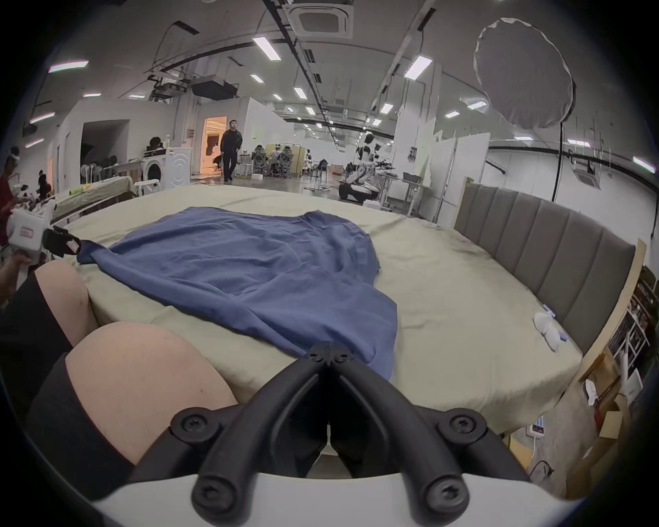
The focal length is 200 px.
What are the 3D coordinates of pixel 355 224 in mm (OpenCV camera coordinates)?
(84, -126, 619)

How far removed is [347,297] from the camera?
0.880 ft

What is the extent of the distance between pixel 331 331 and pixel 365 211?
87.6 centimetres

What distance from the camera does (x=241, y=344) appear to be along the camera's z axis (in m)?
0.192

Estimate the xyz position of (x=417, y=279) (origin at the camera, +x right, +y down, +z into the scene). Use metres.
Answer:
(0.195, 0.034, 0.404)

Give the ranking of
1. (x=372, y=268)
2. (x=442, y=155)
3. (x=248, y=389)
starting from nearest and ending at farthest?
(x=248, y=389) → (x=372, y=268) → (x=442, y=155)

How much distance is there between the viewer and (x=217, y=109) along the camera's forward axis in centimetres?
516.5

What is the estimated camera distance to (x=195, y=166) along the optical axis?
19.950 feet

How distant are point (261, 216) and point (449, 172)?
11.671ft

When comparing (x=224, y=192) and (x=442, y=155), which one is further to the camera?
(x=442, y=155)

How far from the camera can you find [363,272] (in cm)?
37.6

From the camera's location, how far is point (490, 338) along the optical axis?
253 mm

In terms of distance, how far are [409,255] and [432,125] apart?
3964 millimetres

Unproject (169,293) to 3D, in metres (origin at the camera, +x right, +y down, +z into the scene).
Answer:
(-0.226, 0.041, 0.215)

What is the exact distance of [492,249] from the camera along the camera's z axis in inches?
28.79

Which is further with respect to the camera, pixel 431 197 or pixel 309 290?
pixel 431 197

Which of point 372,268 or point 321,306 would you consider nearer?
point 321,306

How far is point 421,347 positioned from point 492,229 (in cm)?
91.0

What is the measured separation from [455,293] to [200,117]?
30.790 ft

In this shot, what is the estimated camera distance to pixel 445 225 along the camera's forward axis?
9.555 ft

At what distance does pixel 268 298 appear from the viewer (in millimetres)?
247

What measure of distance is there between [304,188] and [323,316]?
5.262 metres

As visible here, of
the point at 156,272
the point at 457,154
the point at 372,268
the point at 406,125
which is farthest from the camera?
the point at 406,125
